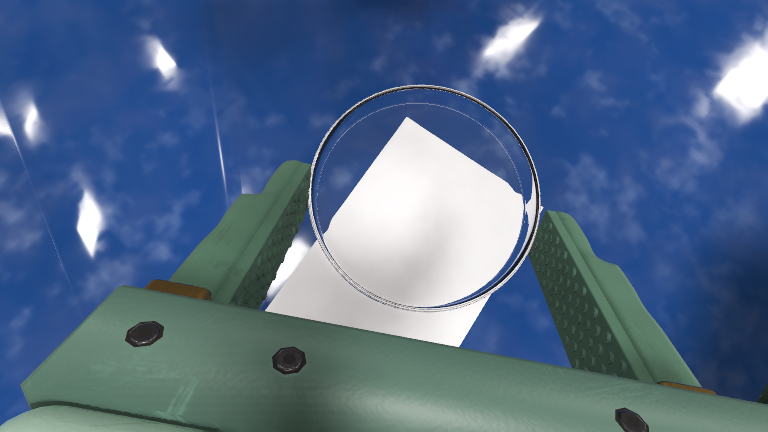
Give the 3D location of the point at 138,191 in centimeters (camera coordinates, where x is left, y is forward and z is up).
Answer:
(16.9, 28.1, 1.7)

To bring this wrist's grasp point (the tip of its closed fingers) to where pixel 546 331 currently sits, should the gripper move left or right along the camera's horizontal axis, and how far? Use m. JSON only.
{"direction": "right", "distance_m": 0.096}

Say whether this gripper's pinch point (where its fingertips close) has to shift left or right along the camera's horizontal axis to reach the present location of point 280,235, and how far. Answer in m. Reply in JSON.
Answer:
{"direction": "left", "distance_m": 0.044}

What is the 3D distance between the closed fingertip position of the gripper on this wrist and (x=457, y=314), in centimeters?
14.7

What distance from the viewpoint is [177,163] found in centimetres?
28.7

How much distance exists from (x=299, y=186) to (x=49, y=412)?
9.1cm

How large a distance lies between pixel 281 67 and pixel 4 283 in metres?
0.233

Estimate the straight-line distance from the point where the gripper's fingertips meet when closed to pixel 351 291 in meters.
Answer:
0.139

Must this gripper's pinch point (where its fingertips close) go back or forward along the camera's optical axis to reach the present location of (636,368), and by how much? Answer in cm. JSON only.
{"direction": "back", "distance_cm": 6.5}

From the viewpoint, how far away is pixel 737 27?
0.340 metres

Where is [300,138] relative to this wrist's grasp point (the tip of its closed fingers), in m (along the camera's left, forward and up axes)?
(0.075, 0.144, 0.054)

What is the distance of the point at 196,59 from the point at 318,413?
317mm

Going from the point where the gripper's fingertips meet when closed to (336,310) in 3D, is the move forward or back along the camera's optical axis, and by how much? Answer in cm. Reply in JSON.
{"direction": "forward", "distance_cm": 12.0}

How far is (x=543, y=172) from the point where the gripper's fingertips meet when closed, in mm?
185

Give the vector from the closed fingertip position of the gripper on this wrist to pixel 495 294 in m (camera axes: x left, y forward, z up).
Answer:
(-0.062, 0.130, -0.056)

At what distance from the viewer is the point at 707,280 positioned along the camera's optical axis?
293 mm

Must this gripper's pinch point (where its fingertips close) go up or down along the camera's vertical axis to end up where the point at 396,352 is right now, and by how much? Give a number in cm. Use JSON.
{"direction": "down", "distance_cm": 2.3}

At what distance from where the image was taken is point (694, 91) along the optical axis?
32.5 centimetres

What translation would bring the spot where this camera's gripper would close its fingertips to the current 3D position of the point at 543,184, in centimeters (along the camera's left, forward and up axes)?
(-10.3, 14.9, 2.1)

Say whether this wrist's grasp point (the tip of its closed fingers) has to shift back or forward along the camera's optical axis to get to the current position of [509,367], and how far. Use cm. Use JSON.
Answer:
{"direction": "back", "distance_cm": 8.8}
